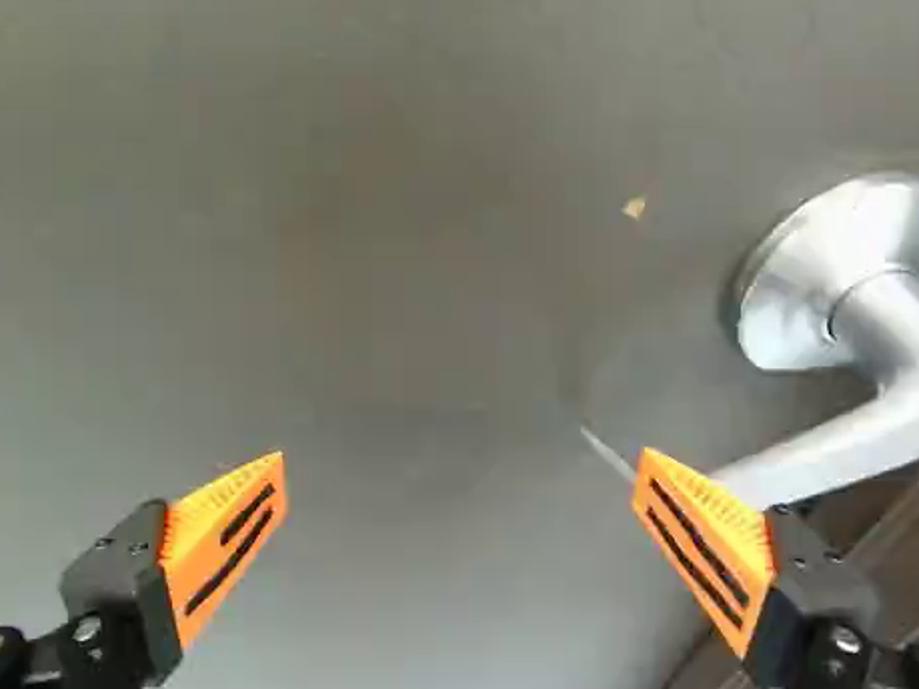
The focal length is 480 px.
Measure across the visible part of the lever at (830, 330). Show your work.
Actual span ≈ 9.0 cm
Edge pixels: (781, 224), (895, 469)
Span in pixels = √((895 − 781)² + (469 − 224)²) = 270 px
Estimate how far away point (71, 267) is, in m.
0.169
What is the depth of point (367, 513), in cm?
26.8
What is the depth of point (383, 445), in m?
0.235
